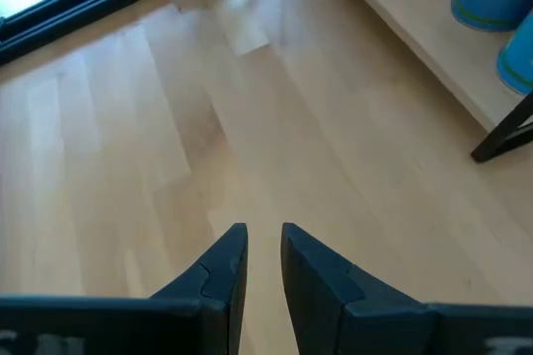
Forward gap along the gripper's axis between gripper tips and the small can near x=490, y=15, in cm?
It's 20.0 cm.
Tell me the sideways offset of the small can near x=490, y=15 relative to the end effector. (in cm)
20.4 cm right, roughly.
